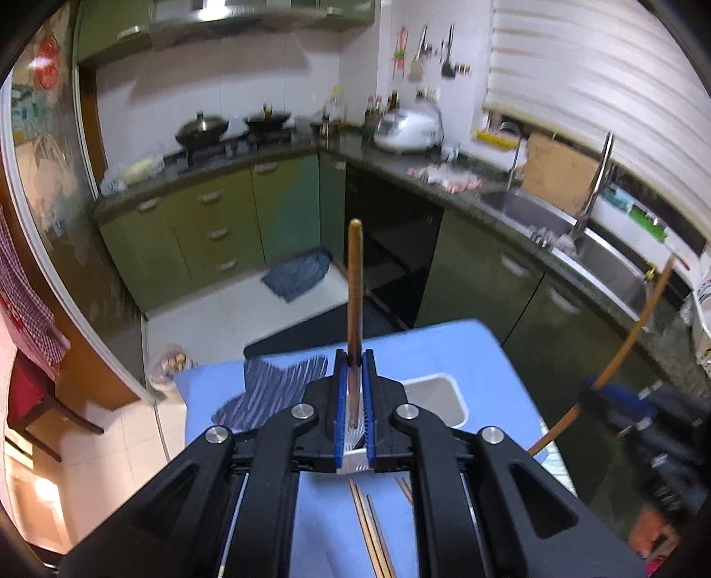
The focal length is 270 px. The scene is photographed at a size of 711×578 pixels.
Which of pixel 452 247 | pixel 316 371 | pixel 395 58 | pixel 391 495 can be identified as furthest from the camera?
pixel 395 58

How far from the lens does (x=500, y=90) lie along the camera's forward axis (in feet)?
3.077

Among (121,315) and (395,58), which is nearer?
(121,315)

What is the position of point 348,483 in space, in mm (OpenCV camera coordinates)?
(-6, 265, 311)

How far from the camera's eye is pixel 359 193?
1.242m

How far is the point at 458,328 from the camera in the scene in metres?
0.526

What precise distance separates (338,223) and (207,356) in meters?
1.034

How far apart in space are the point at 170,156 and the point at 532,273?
1.983 m

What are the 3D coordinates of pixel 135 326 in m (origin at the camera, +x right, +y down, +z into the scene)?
(-1.222, 0.194, 1.171)

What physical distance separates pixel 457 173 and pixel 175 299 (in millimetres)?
1670

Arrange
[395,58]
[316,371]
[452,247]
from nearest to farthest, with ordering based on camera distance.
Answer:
[316,371] < [452,247] < [395,58]

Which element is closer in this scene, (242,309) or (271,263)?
(242,309)

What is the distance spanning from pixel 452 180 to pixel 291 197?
0.932m

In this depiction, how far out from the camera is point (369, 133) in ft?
4.745

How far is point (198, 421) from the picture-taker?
0.359 meters

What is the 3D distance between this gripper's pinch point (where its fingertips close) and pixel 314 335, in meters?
1.294

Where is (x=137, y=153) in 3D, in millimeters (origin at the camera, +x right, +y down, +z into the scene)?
(-1355, -870, 1145)

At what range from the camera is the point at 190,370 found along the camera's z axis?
0.436 m

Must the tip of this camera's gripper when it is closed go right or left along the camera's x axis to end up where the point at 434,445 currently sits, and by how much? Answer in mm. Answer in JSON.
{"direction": "right", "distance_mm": 22}

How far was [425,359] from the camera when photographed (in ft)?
1.550

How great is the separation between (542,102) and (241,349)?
193.3 centimetres

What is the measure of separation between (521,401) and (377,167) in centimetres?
98.3

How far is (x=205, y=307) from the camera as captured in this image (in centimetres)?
150.4

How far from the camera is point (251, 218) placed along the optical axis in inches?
56.19

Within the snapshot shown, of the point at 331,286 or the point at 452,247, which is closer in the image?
the point at 452,247

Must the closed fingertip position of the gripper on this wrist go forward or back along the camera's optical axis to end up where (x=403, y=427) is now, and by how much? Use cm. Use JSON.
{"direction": "back", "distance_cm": 6.2}

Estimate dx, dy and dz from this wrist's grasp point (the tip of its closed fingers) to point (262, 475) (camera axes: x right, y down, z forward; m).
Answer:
(-0.021, 0.008, -0.080)
